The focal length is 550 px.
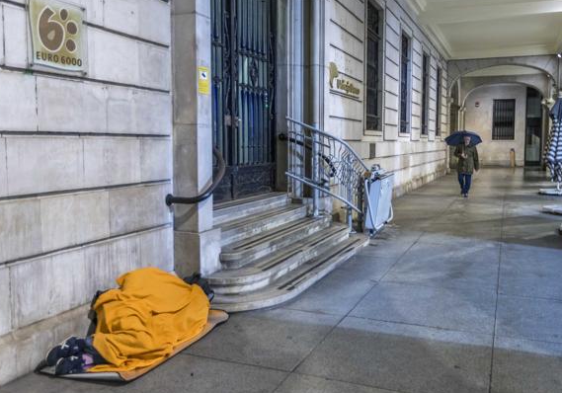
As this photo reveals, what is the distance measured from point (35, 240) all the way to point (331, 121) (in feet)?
19.5

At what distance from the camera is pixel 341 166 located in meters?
8.32

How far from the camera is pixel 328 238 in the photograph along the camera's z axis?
714 cm

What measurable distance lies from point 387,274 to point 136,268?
2.88 m

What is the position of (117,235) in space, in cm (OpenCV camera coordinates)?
(-132, 31, 442)

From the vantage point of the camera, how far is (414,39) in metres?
16.4

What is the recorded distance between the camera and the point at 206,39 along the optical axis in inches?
202

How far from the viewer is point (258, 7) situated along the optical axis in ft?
24.8

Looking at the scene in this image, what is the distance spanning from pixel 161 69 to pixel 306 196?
3791mm

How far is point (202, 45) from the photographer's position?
5064 mm

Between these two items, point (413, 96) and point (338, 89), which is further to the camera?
point (413, 96)

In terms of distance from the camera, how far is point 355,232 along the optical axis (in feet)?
27.5

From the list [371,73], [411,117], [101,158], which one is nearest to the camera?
[101,158]

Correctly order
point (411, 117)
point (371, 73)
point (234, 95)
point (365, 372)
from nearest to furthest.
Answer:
1. point (365, 372)
2. point (234, 95)
3. point (371, 73)
4. point (411, 117)

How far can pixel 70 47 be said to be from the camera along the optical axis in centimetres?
388

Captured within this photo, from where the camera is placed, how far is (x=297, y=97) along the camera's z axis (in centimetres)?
809

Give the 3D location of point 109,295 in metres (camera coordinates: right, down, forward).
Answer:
(-1.26, 0.73, 4.04)

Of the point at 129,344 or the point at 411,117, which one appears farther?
the point at 411,117

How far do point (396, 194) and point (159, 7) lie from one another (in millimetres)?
10662

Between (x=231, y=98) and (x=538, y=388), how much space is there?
478 cm

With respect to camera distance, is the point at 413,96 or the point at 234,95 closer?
the point at 234,95

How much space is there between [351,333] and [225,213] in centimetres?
247

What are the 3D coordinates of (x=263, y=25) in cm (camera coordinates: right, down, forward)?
(-25, -243, 772)
